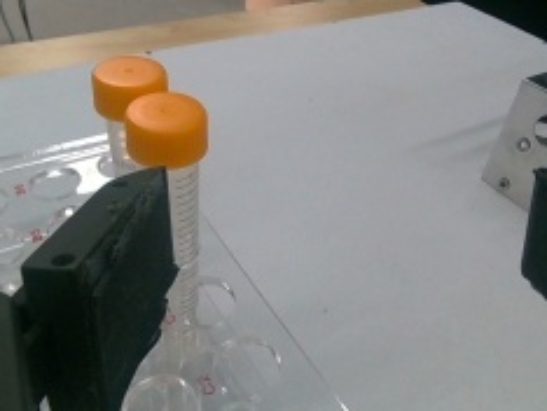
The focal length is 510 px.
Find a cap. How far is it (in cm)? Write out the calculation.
Location: (129, 78)
Endpoints: (94, 88), (167, 88)
Size in pixels = 167 - 94 = 73 px
Physical size ≈ 2.0 cm
Depth = focal length * physical size / size in pixels = 510 * 2.0 / 73 = 14.0 cm
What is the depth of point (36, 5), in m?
2.129
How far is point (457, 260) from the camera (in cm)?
27.5
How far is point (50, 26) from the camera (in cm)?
199.5
